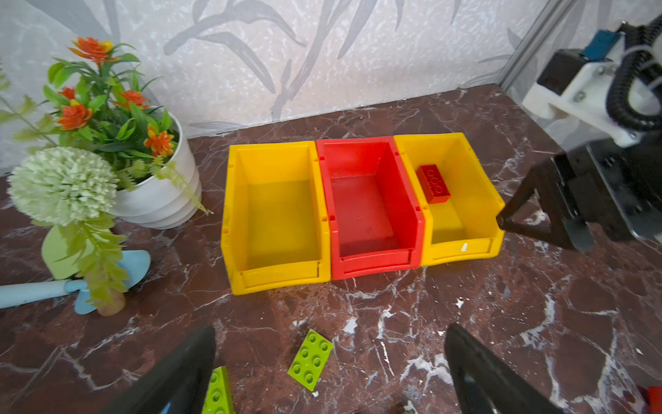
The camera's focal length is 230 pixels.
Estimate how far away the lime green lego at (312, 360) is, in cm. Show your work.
True span ≈ 3.2 cm
Edges: (297, 353), (324, 366)
Apparent span = √((324 - 297)² + (366 - 353)²) = 30 px
Depth = focal length × true span / apparent span = 230 × 3.2 / 30 = 24.5 cm
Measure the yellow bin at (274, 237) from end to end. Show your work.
True span ≈ 18.2 cm
Edges: (261, 144), (282, 286)
Apparent span = √((282 - 261)² + (286 - 144)²) = 144 px
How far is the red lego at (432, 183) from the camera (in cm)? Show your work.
True span ≈ 6.9 cm
Edges: (424, 165), (441, 202)
Apparent span = √((441 - 424)² + (202 - 165)²) = 41 px
Depth = focal length × true span / apparent span = 230 × 6.9 / 41 = 38.7 cm
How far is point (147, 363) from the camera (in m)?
0.263
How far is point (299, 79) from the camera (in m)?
0.441
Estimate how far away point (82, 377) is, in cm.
25.2
